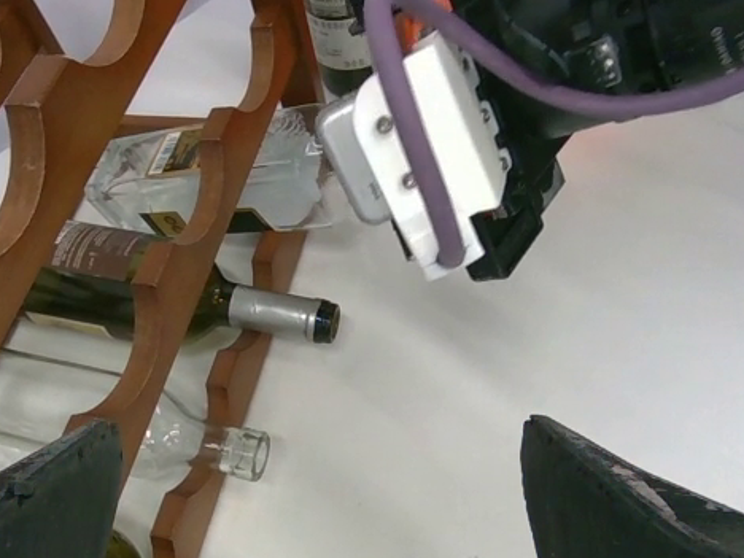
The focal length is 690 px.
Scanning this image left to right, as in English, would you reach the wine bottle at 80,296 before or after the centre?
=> before
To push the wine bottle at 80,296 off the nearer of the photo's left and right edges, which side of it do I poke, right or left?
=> right
